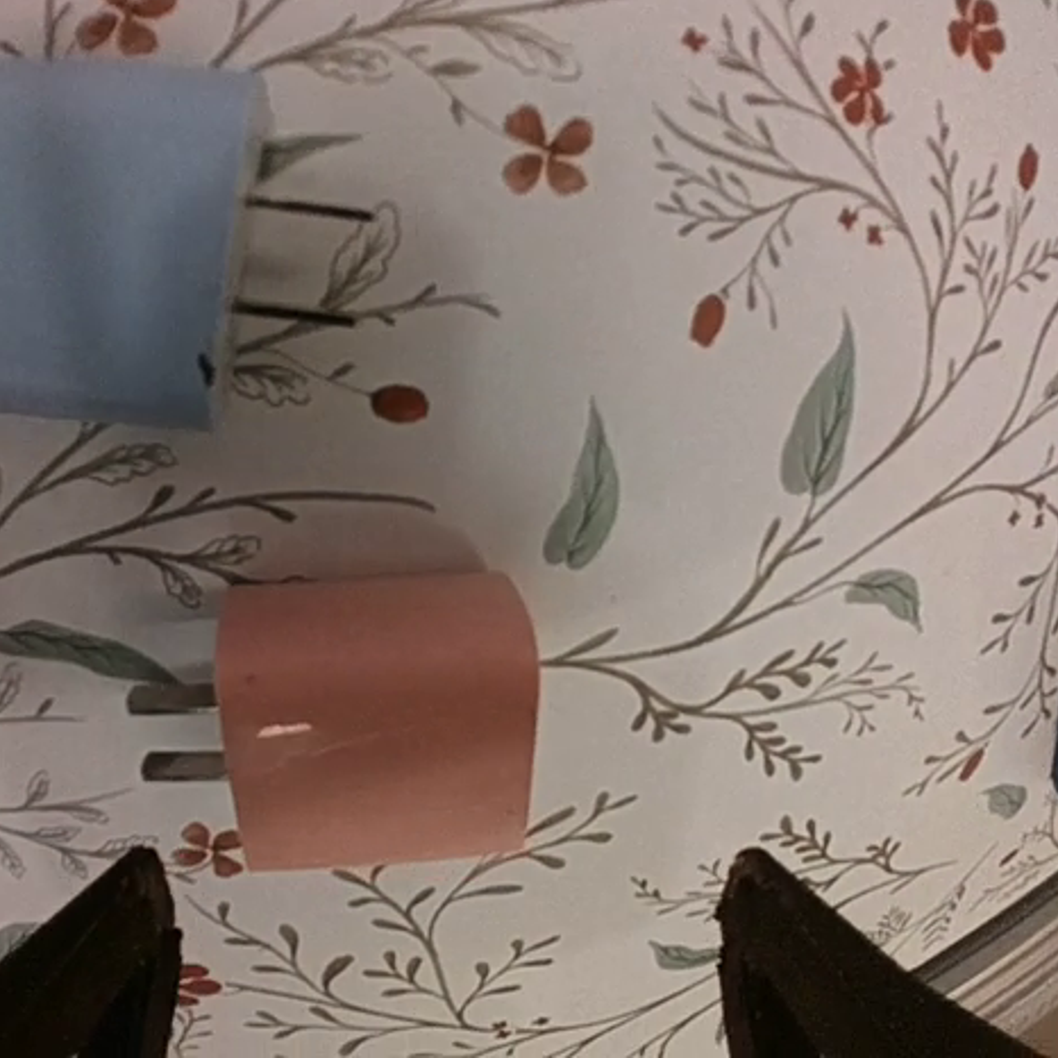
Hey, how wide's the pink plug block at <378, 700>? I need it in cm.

about 4.1 centimeters

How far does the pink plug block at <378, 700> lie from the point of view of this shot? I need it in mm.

about 95 millimeters

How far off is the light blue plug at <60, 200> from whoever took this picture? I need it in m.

about 0.070 meters

